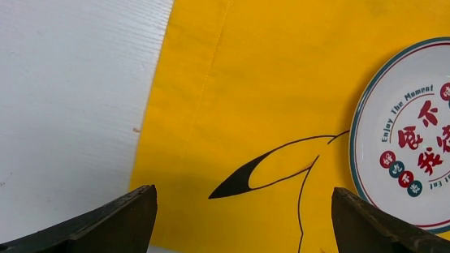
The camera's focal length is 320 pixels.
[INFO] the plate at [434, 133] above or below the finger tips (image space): Above.
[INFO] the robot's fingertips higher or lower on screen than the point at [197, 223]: Higher.
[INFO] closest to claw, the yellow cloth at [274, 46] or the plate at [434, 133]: The yellow cloth.
